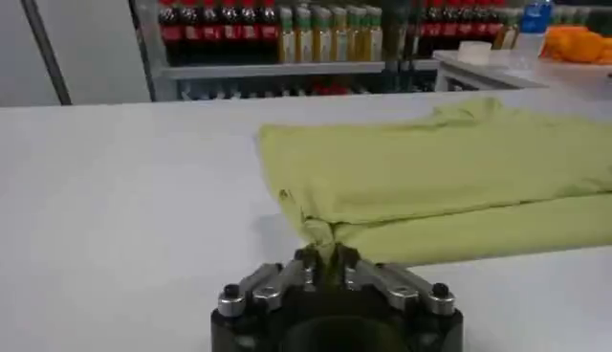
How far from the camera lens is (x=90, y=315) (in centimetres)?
18.4

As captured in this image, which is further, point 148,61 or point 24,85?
point 24,85

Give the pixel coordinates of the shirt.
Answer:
[449, 176]

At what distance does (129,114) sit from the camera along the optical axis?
1.506 feet

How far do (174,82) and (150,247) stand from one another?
120.3cm

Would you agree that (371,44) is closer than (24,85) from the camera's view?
Yes

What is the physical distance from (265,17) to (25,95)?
1475mm

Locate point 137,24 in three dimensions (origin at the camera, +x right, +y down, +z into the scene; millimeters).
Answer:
(-566, -519, 1043)

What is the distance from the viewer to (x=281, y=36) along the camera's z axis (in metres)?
1.223

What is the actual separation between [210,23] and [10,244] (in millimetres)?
1131

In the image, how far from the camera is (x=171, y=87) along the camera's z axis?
4.124 feet

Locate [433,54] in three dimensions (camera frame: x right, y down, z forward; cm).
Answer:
(52.3, -52.1, 129.8)

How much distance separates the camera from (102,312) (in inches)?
7.27

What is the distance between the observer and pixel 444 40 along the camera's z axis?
51.89 inches

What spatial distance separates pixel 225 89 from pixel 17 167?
3.370 feet

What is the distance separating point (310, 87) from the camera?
1.347 meters

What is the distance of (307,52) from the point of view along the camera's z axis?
125.7cm

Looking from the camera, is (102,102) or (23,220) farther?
(102,102)
